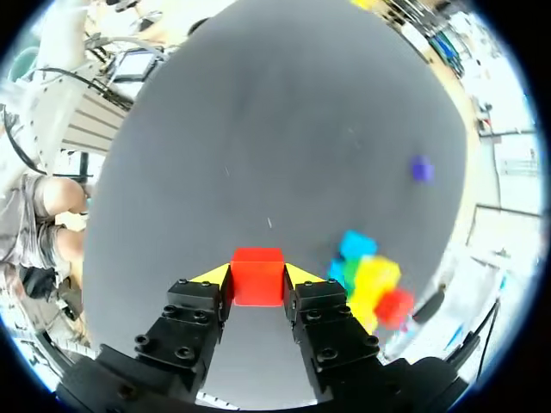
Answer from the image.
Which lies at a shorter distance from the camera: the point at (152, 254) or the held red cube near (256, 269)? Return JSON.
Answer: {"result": "held red cube near (256, 269)"}
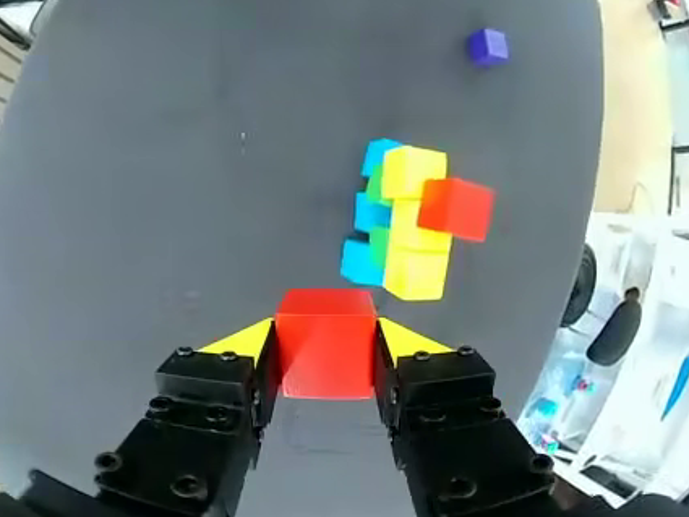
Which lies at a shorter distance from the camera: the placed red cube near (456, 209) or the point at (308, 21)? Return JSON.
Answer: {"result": "placed red cube near (456, 209)"}
